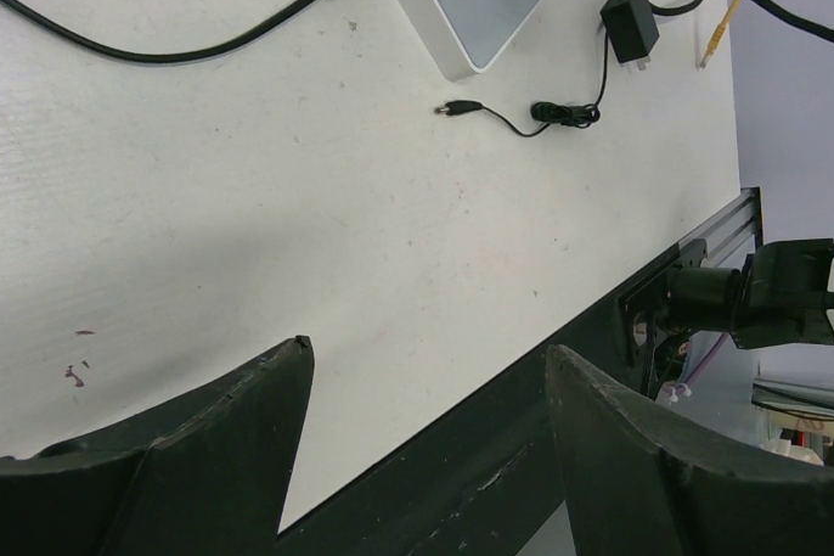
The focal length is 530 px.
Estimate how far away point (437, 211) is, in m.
0.310
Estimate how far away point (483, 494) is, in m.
0.350
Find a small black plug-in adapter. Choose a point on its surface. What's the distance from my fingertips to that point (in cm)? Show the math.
Where the fingertips would meet: at (426, 352), depth ≈ 14.9 cm
Small black plug-in adapter: at (627, 17), depth ≈ 41.6 cm
Forward = object depth - fingertip depth = 41.6 - 14.9 = 26.7 cm
Right of the fingertips ≈ 15.1 cm
Down from the fingertips ≈ -23.6 cm
Total distance = sqrt(forward^2 + right^2 + down^2) = sqrt(26.7^2 + 15.1^2 + (-23.6)^2) = 38.7 cm
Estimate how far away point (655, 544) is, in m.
0.070
